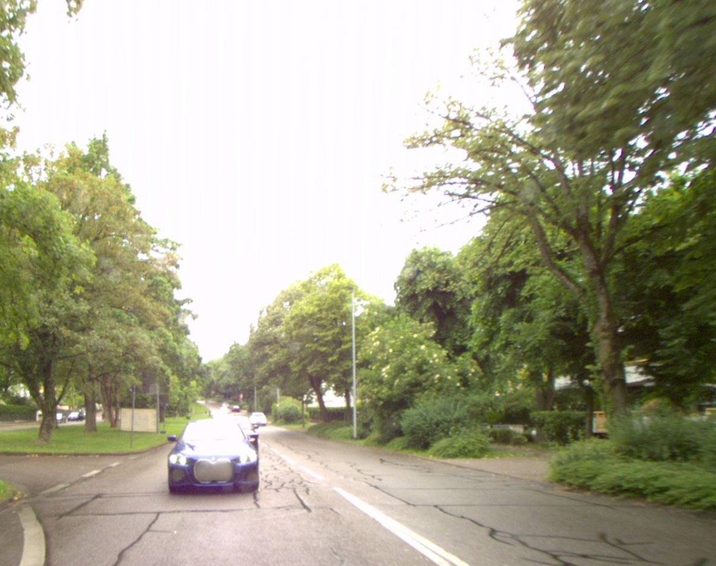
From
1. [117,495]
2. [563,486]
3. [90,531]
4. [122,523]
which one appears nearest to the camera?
[90,531]

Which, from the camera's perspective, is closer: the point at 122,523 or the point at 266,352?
the point at 122,523

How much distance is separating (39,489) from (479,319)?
20.0m

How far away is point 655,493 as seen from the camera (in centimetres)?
996

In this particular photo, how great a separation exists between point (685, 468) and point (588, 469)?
1.52 metres

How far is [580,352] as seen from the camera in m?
21.2

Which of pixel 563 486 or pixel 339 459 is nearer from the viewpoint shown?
pixel 563 486

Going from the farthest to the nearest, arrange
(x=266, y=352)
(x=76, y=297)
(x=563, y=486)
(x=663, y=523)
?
(x=266, y=352), (x=76, y=297), (x=563, y=486), (x=663, y=523)

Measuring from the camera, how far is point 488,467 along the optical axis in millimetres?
16969

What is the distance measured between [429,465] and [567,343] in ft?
22.8

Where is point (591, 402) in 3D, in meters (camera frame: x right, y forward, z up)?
(8.00, 21.42, -4.39)

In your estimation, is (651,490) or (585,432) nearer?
(651,490)

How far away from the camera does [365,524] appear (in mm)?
7478

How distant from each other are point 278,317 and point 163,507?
33442 mm

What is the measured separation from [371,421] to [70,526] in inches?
968

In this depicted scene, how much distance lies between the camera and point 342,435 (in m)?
32.1

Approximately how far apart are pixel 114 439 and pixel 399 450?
54.0 feet

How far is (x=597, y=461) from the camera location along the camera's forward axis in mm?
12074

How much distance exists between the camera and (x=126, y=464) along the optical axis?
16719 mm

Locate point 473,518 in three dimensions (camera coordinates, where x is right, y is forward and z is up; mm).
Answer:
(1774, 8485, -3593)

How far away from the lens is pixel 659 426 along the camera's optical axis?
11924mm

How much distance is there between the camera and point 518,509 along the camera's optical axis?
937 cm

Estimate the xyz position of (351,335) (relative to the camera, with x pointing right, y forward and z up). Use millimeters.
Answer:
(-548, 34917, -3167)
